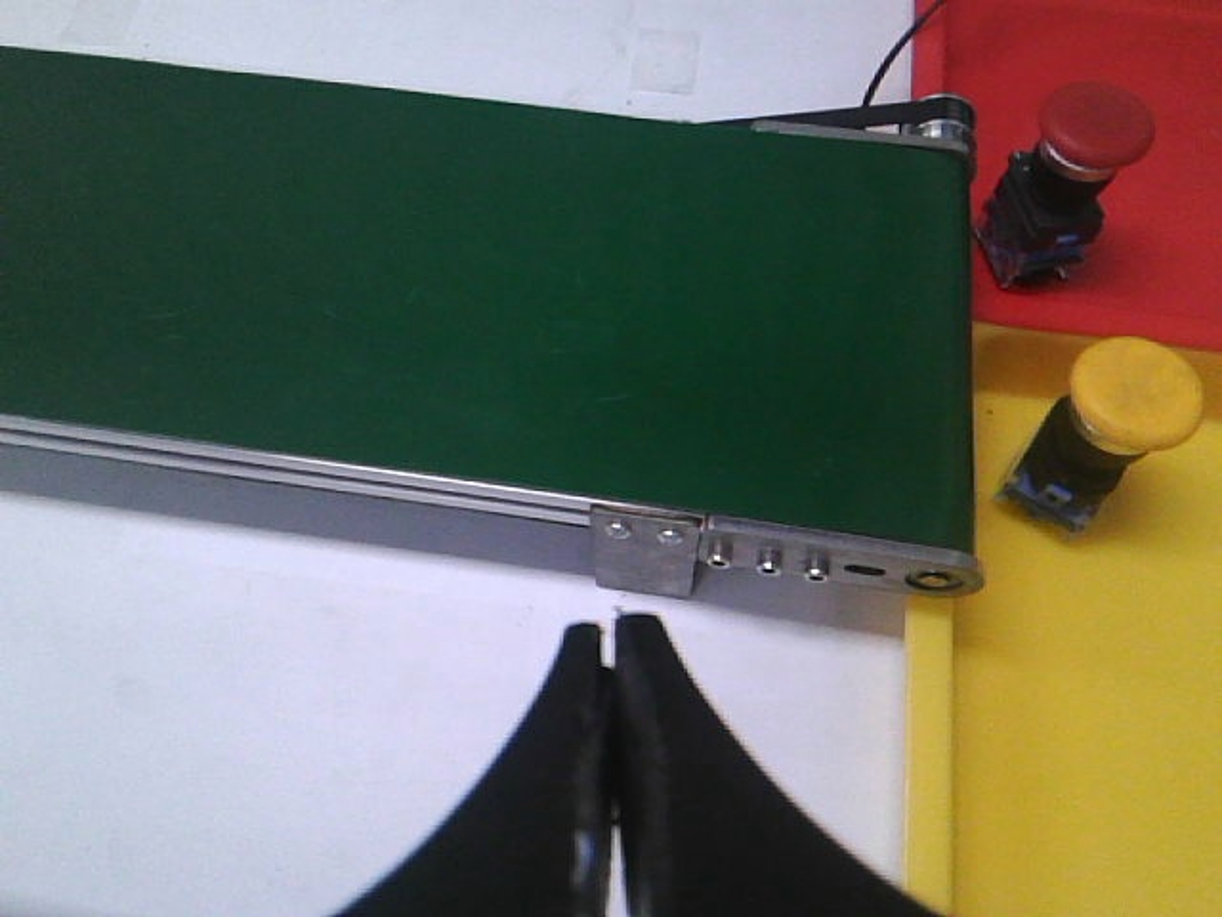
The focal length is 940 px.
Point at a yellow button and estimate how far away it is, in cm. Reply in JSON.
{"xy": [1138, 400], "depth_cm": 27.8}
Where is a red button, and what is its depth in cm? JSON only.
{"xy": [1096, 125], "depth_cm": 32.5}
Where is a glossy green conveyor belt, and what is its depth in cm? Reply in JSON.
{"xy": [684, 316], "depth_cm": 30.3}
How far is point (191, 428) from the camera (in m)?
0.287
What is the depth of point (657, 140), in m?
0.335
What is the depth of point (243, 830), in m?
0.302
